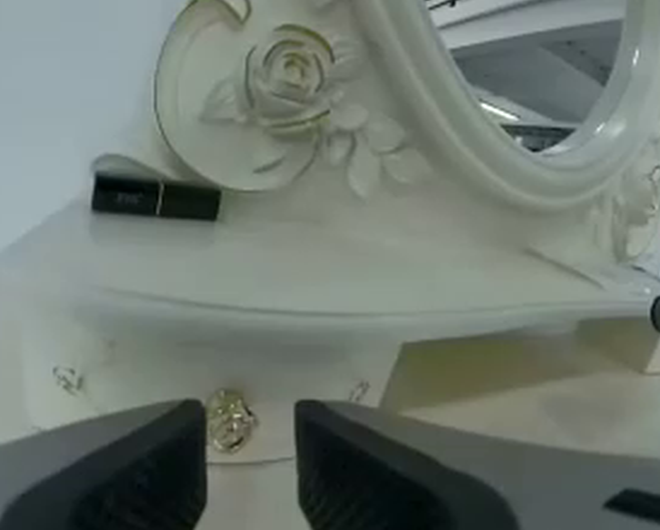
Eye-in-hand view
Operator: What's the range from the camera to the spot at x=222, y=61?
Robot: 18.8cm
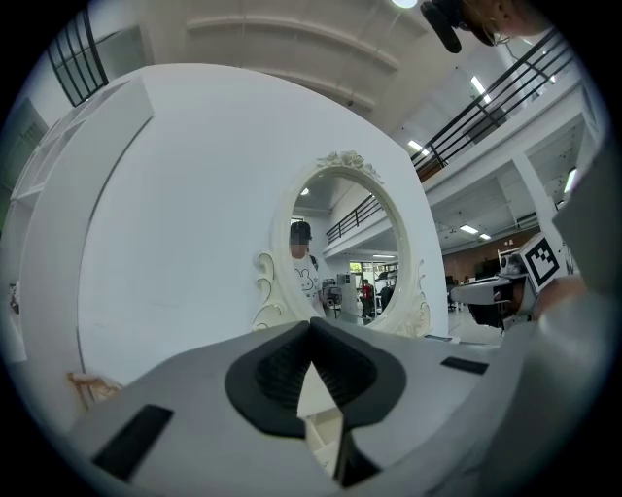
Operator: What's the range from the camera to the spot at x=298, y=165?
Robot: 48.5cm
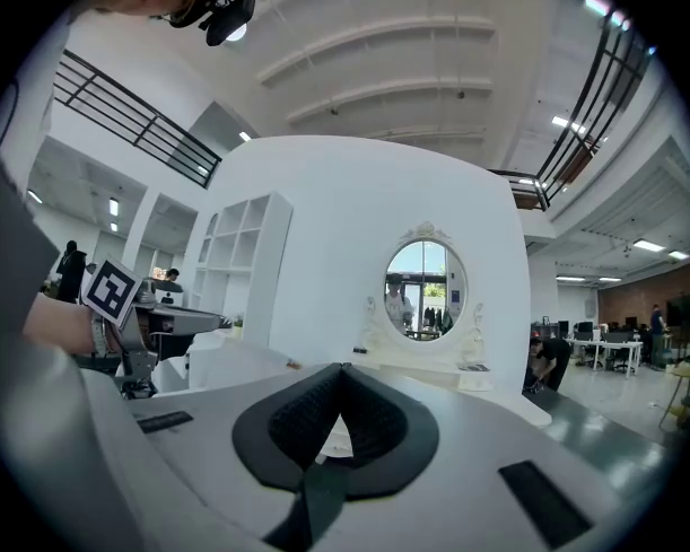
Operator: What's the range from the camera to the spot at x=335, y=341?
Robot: 99.2cm
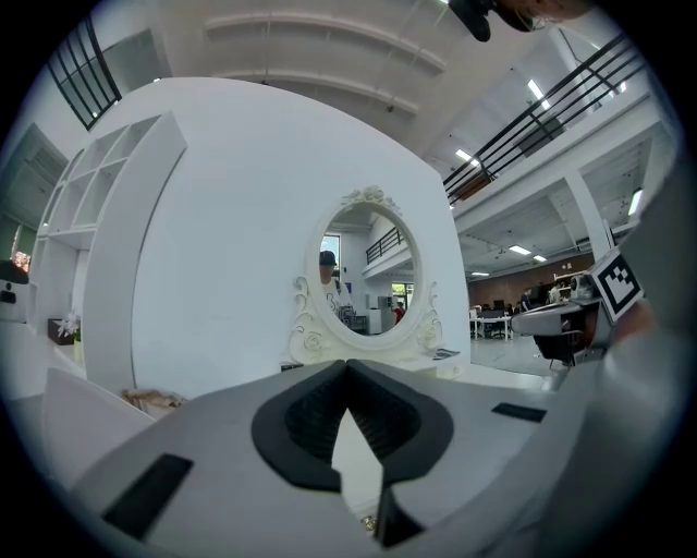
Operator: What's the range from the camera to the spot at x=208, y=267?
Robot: 49.9cm
